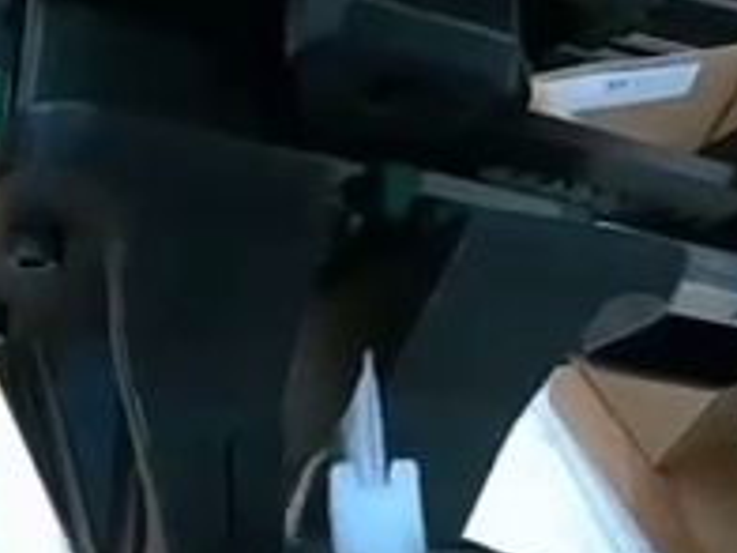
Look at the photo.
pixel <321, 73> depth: 4.6 inches.
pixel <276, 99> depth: 4.8 inches.
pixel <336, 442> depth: 5.0 inches.
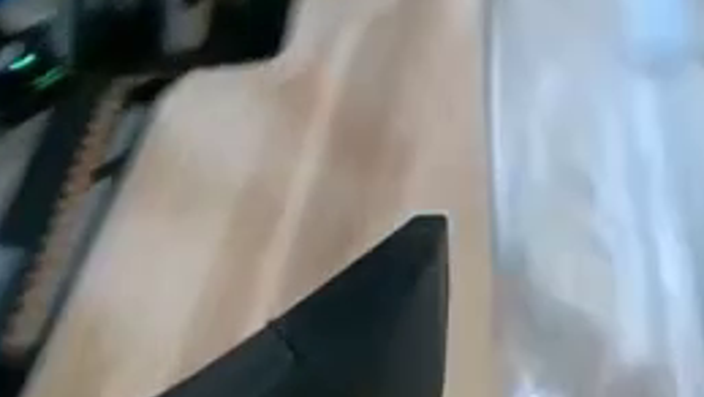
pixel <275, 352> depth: 2.9 inches.
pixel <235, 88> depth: 22.0 inches.
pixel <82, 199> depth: 24.9 inches.
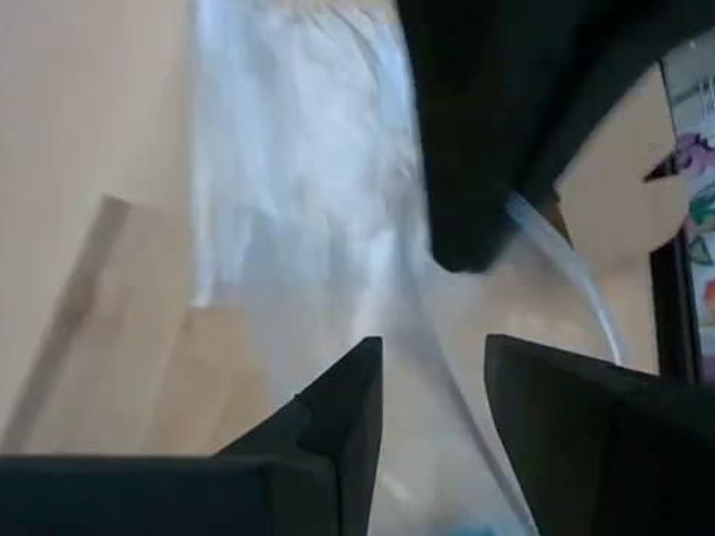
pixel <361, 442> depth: 2.8 inches.
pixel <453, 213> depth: 4.1 inches.
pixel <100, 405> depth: 7.3 inches.
